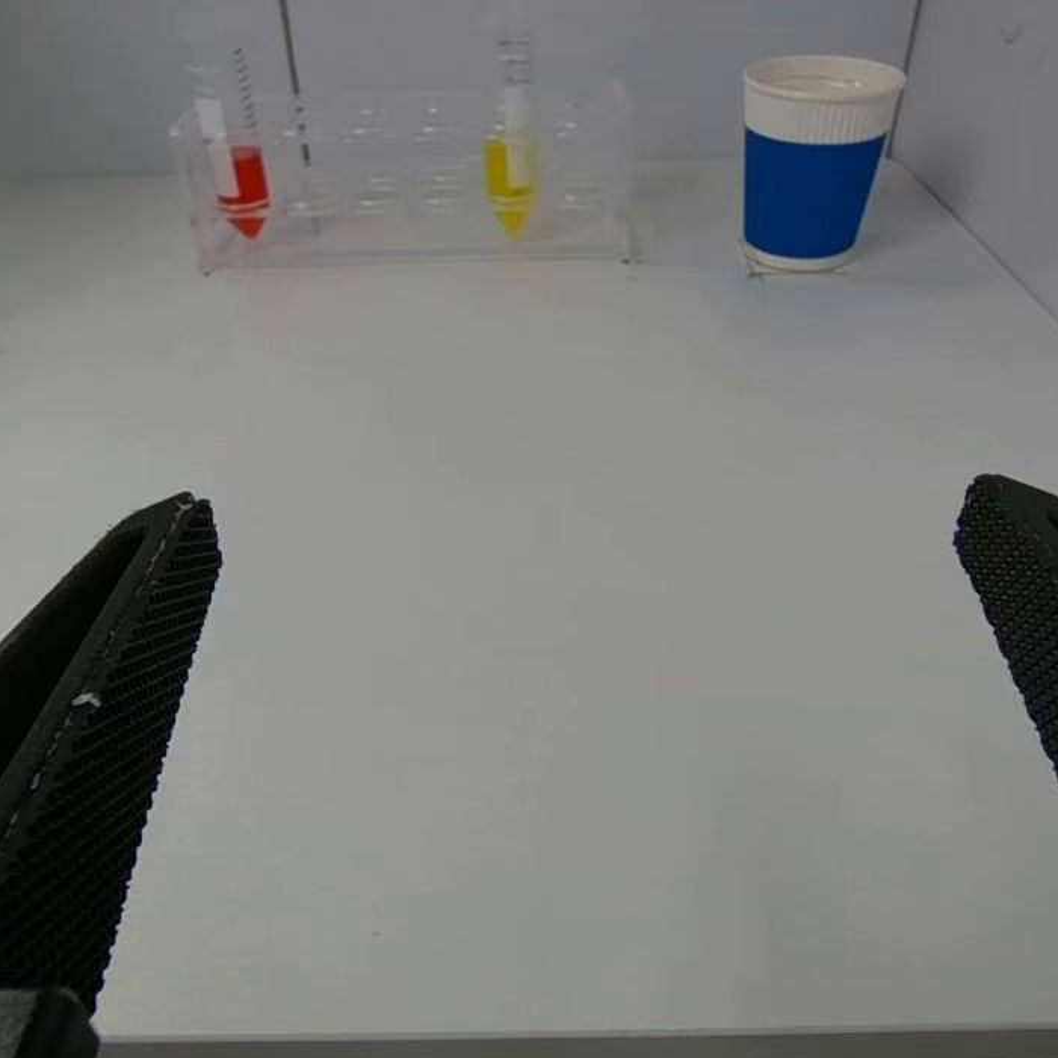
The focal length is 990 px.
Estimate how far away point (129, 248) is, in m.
0.567
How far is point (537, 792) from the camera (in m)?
0.258
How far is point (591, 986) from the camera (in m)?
0.216
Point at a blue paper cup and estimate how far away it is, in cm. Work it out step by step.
Location: (824, 100)
Edges: (746, 163), (877, 164)
Size in the image = √((877 − 746)² + (164 − 163)²) = 131 px
Physical size ≈ 6.3 cm
Distance from the camera = focal length × physical size ÷ size in the image = 990 × 6.3 ÷ 131 = 47.6 cm
